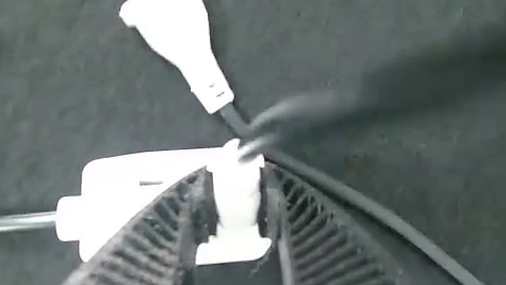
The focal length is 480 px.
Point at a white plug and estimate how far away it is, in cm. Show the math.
Pixel: (167, 12)
Edge pixels: (141, 33), (207, 14)
Span in pixels = sqrt((207 - 141)^2 + (33 - 14)^2) = 69 px
True span ≈ 2.0 cm
Distance = focal length * true span / span in pixels = 480 * 2.0 / 69 = 13.9 cm
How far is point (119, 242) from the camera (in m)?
0.098
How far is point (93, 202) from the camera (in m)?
0.136
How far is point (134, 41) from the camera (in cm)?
14.4
